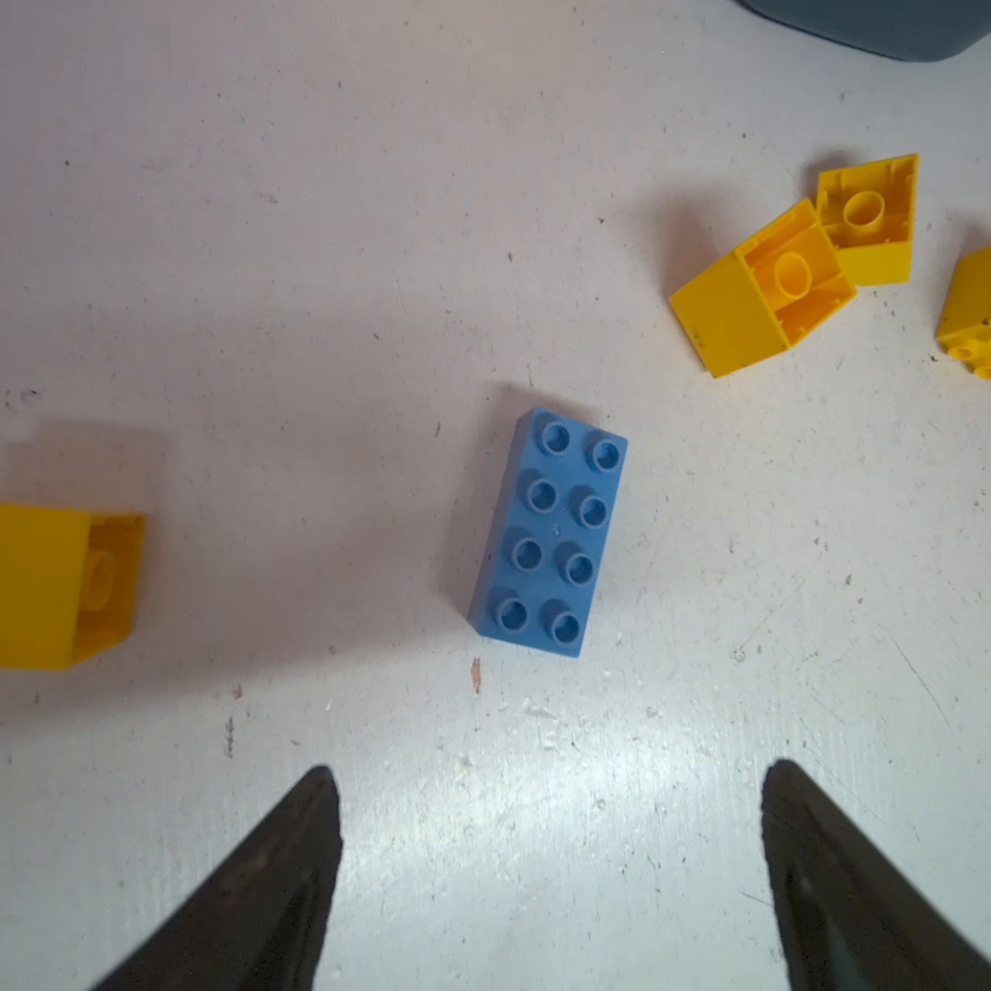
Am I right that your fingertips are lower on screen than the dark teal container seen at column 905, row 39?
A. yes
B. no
A.

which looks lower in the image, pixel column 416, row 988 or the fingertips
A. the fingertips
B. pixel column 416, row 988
B.

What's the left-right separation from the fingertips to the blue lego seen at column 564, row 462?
0.3 inches to the right

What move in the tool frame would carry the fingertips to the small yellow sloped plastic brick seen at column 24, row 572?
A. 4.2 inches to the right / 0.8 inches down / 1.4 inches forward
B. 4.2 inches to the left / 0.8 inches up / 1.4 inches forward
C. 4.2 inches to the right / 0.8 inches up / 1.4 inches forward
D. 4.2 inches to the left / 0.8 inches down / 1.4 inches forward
B.

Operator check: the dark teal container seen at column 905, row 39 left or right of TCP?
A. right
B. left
A.

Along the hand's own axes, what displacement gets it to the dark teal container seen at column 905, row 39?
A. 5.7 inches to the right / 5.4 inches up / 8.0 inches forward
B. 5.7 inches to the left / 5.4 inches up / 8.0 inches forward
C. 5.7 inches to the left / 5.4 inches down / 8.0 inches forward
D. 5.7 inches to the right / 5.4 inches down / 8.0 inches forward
A.

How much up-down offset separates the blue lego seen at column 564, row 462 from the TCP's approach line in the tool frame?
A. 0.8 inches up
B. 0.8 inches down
A.

